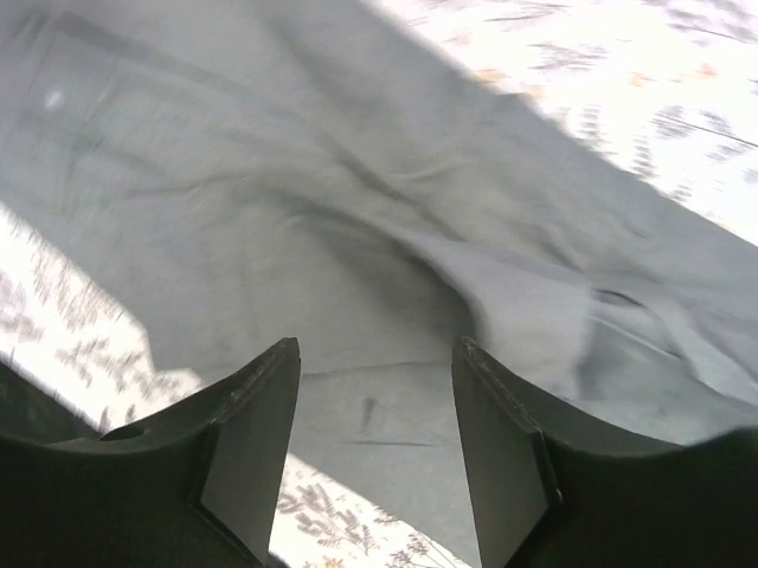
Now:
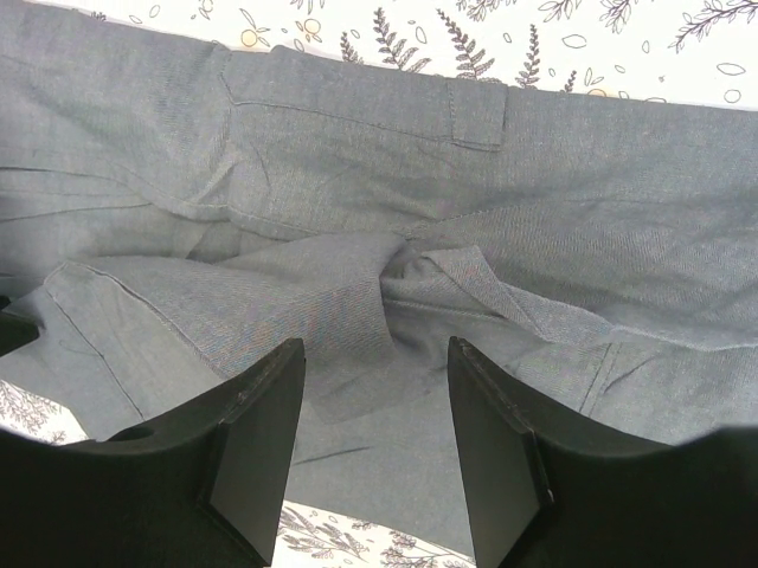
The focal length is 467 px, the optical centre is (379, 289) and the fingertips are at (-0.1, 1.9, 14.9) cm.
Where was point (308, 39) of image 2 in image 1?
[536, 99]
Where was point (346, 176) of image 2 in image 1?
[532, 210]
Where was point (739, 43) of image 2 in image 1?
out of view
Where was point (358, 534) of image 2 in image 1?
[376, 529]
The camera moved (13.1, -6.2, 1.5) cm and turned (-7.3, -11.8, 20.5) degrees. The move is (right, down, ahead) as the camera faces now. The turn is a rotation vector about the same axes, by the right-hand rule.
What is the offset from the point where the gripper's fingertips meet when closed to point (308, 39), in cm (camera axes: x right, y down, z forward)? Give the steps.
In image 1: (536, 99)
Lens distortion: small
Corrected for the turn = (536, 99) rotated by (7.3, 11.8, -20.5) degrees = (563, -64)
Shift in x = 563 − 308 = 255 px
Pixels from centre = 563 − 379 = 184 px
Depth = (focal length × move right − pixels from centre × move ahead) / shift = (467 × 13.1 − 184 × 1.5) / 255 = (6117.7 − 276) / 255 = 5841.7 / 255 = 22.9 cm
Right of the camera = (x − centre x) × depth / focal length = (308 − 379) × 22.9 / 467 = -3.5 cm
Down from the camera = (y − centre y) × depth / focal length = (39 − 289) × 22.9 / 467 = -12.3 cm
Offset = (right, down, depth) − fingertips = (-3.5, -12.3, 22.9) − (-0.1, 1.9, 14.9) = (-3.4, -14.2, 8.0) cm
If I closed now, would that point be between the fingertips? no
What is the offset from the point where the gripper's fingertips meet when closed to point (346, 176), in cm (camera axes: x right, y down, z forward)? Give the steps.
In image 1: (532, 210)
Lens distortion: small
Corrected for the turn = (532, 210) rotated by (7.3, 11.8, -20.5) degrees = (599, 64)
Shift in x = 599 − 346 = 253 px
Pixels from centre = 599 − 379 = 220 px
Depth = (focal length × move right − pixels from centre × move ahead) / shift = (467 × 13.1 − 220 × 1.5) / 253 = (6117.7 − 330) / 253 = 5787.7 / 253 = 22.9 cm
Right of the camera = (x − centre x) × depth / focal length = (346 − 379) × 22.9 / 467 = -1.6 cm
Down from the camera = (y − centre y) × depth / focal length = (176 − 289) × 22.9 / 467 = -5.5 cm
Offset = (right, down, depth) − fingertips = (-1.6, -5.5, 22.9) − (-0.1, 1.9, 14.9) = (-1.5, -7.4, 8.0) cm
If I closed now, would that point be between the fingertips? no
